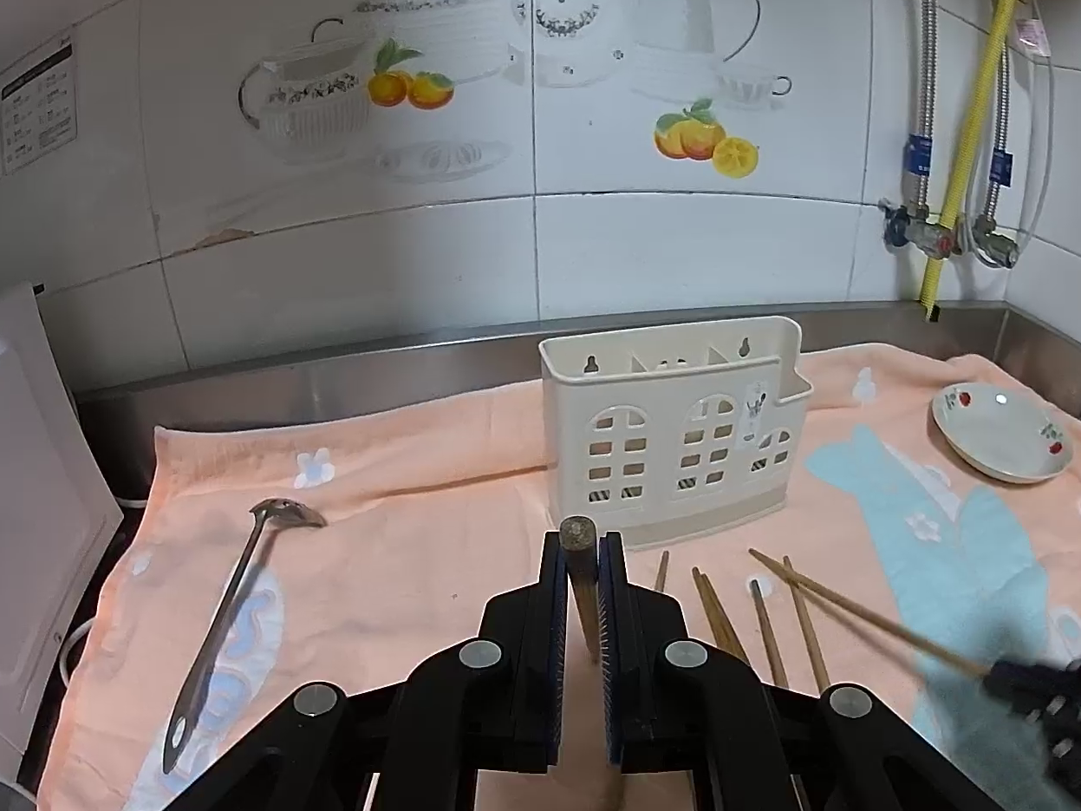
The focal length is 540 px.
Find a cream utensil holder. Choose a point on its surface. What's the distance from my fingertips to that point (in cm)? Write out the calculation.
Where the fingertips would meet: at (582, 553), depth ~ 13.1 cm
Cream utensil holder: at (674, 425), depth ~ 33.3 cm
Forward = object depth - fingertip depth = 33.3 - 13.1 = 20.2 cm
Right of the fingertips ~ 5.8 cm
Down from the fingertips ~ -2.8 cm
Total distance = sqrt(forward**2 + right**2 + down**2) = sqrt(20.2**2 + 5.8**2 + (-2.8)**2) = 21.2 cm
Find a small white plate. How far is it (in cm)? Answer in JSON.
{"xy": [998, 430], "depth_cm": 48.3}
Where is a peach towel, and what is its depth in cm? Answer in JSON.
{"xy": [421, 530], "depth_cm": 39.1}
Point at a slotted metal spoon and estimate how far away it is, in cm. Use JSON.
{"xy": [198, 673], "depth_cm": 25.0}
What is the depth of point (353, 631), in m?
0.304
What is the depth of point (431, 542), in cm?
38.0
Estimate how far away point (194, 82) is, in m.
0.274
